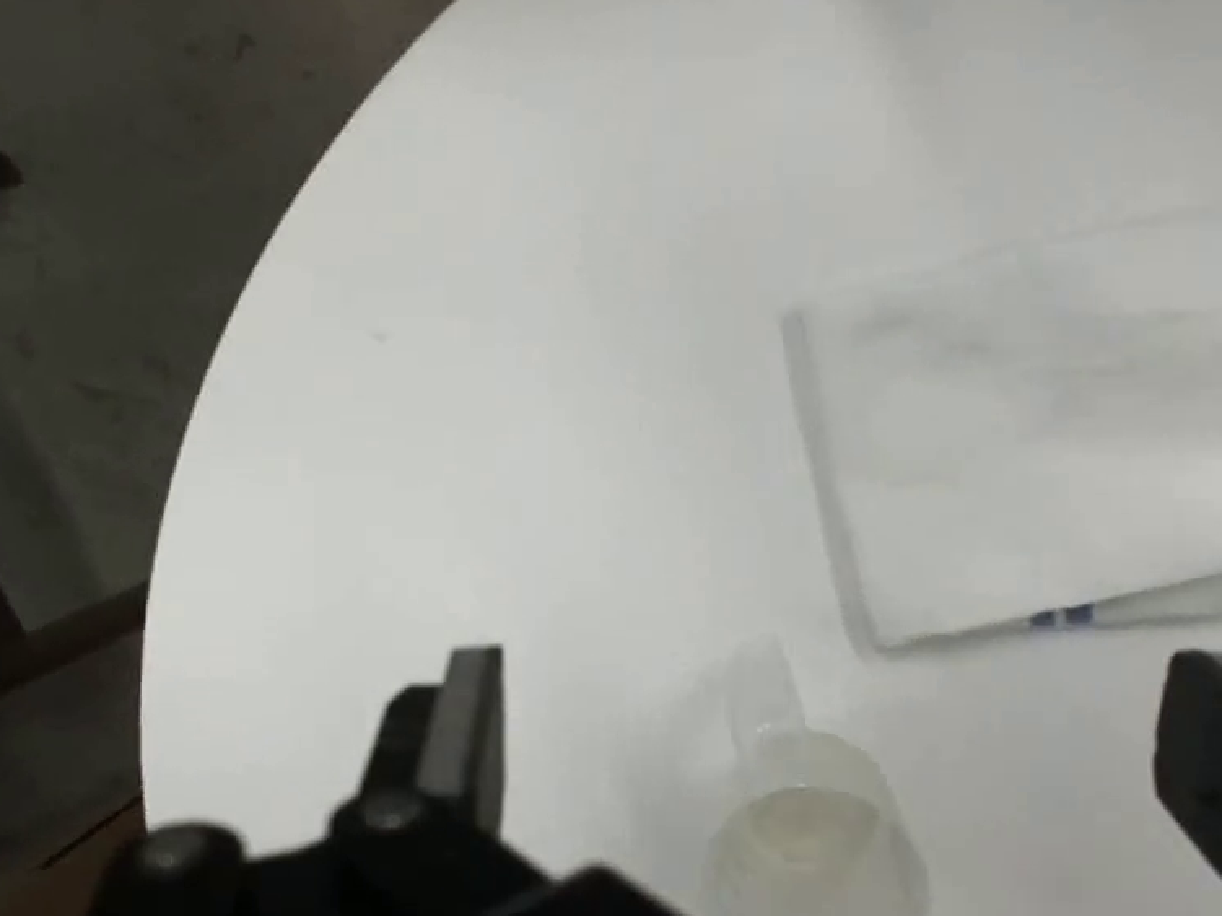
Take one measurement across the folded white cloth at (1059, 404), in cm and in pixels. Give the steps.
Real span ≈ 14.1 cm
Edges: (1027, 244), (1100, 606)
Span in pixels = √((1100 - 1027)² + (606 - 244)²) = 369 px
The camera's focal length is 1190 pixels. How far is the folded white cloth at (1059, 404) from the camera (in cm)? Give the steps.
Distance from the camera = focal length · real span / span in pixels = 1190 · 14.1 / 369 = 45.5 cm
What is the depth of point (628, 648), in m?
0.525
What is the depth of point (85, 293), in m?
1.400
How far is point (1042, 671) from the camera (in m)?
0.492
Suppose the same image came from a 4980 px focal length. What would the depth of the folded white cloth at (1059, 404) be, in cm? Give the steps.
Distance from the camera = focal length · real span / span in pixels = 4980 · 14.1 / 369 = 190.3 cm
